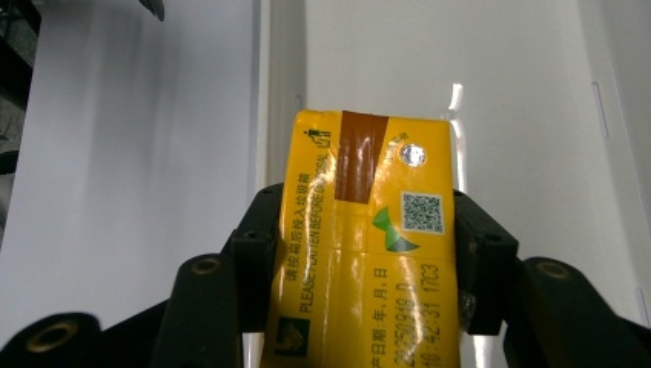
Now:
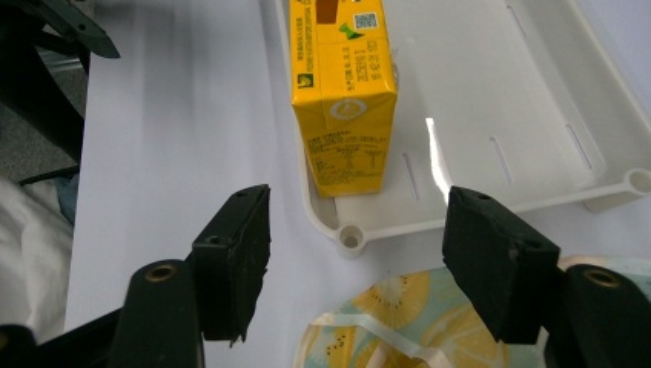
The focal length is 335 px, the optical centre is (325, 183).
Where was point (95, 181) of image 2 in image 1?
[21, 253]
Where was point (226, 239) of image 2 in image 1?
on the gripper
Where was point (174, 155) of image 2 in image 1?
[118, 233]
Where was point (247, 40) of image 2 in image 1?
[230, 77]
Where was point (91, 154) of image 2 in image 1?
[20, 213]
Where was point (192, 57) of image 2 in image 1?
[157, 92]
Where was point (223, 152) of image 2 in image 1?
[178, 240]
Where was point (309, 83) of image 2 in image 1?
moved
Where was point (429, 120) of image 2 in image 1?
hidden
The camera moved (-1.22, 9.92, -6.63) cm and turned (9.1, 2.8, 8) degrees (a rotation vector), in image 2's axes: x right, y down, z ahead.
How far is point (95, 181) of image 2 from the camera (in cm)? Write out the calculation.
Same point in image 1: (21, 253)
Lens distortion: small
Without the rotation = (21, 253) rotated by (-9.1, -2.8, -8) degrees = (-12, 364)
Shift in y = 364 − 181 = 183 px
Pixels from centre = 364 − 183 = 181 px
Depth = (focal length × move down − pixels from centre × move ahead) / shift = (335 × 9.92 − 181 × (-6.63)) / 183 = (3323.2 − (-1200.03)) / 183 = 4523.23 / 183 = 24.7 cm
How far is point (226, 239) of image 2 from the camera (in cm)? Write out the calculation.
Same point in image 1: it moves with the camera, so can't triangulate
Depth by eye ≈ 6.9 cm
